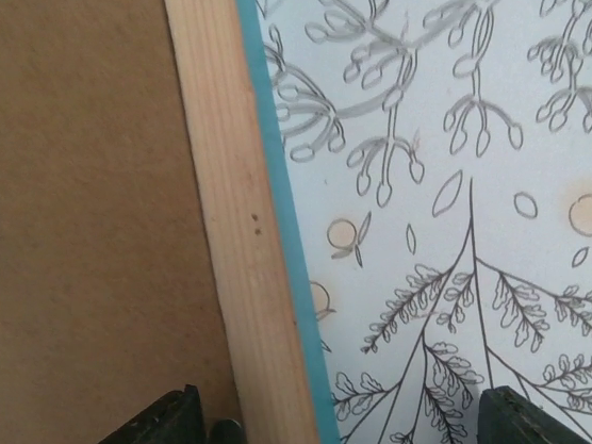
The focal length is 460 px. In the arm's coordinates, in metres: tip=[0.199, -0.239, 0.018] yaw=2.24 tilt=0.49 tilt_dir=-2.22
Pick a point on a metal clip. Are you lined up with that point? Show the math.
Metal clip: pixel (227, 436)
Going straight down, the gripper lands at: (346, 398)
Gap right in the image ≈ -0.020 m
Gap up in the image ≈ -0.001 m
Image right, in the arm's axes = (cos(yaw), sin(yaw)) = (cos(2.24), sin(2.24)) = (-0.620, 0.784)
Image up, in the arm's axes = (-sin(yaw), cos(yaw)) = (-0.784, -0.620)
Move = gap right * image right + gap up * image up = -0.020 * (-0.620, 0.784) + (-0.001) * (-0.784, -0.620) = (0.013, -0.015) m
Goal = tip + move = (0.199, -0.239) + (0.013, -0.015) = (0.212, -0.254) m
Length of the move = sqrt(0.013^2 + (-0.015)^2) = 0.01985 m
Lined up (within 0.02 m)? 0.01985 < 0.02, so yes
